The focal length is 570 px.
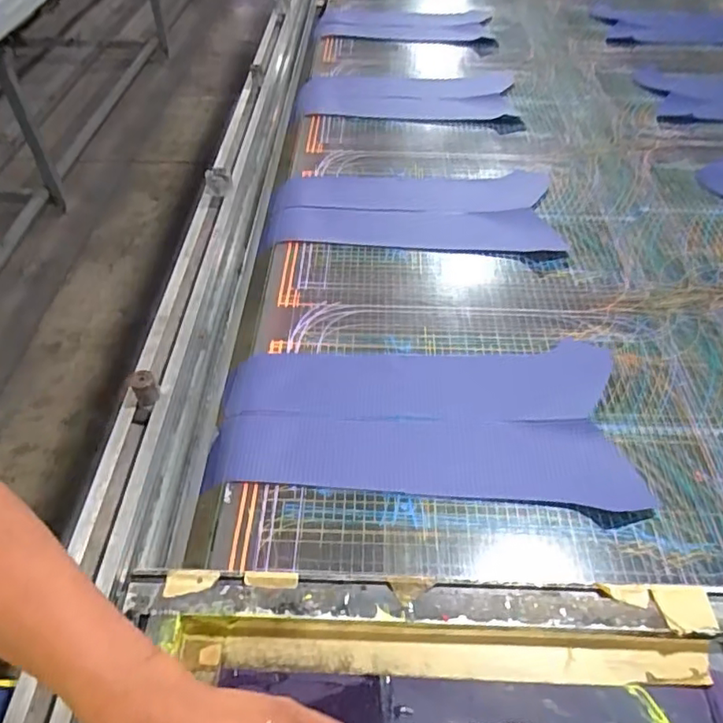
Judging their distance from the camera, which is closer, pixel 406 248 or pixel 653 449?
pixel 653 449

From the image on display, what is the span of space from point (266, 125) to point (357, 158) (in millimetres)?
193

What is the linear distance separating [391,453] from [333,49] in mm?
1201

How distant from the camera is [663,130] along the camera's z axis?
3.521 feet

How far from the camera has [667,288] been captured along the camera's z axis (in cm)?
77.9

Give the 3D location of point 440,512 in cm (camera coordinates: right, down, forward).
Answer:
(7.8, 14.9, 55.8)

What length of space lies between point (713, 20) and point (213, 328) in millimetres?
1556

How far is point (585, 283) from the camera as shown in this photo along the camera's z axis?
30.89 inches

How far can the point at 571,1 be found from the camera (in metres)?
1.554

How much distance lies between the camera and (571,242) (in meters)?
0.848

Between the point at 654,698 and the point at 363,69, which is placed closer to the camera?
the point at 654,698

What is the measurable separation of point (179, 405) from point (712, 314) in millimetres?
684

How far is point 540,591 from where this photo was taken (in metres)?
0.484

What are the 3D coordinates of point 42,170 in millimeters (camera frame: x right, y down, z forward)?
(-1319, -790, 2341)

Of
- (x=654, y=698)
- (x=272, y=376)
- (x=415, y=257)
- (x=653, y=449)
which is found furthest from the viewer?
(x=415, y=257)

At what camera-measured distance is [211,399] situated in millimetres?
657

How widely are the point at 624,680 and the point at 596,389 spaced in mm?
302

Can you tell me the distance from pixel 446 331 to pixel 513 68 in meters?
0.851

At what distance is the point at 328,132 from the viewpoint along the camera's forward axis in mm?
1101

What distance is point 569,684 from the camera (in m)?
0.459

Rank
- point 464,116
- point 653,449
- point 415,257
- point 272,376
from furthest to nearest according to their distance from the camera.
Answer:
point 464,116 → point 415,257 → point 272,376 → point 653,449

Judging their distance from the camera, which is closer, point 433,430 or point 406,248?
point 433,430

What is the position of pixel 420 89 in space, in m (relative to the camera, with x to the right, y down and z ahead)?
(0.124, -0.573, 1.191)
